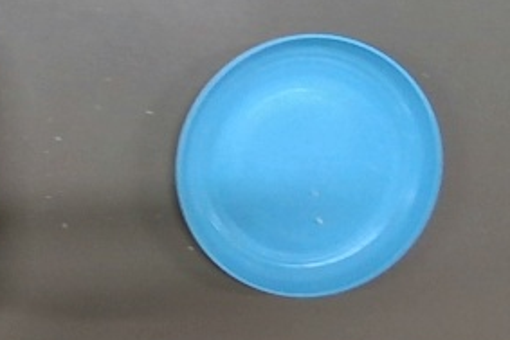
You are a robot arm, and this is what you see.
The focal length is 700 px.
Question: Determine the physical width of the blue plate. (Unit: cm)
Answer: around 19.8 centimetres

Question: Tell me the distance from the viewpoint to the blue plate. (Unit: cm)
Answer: around 53.3 centimetres

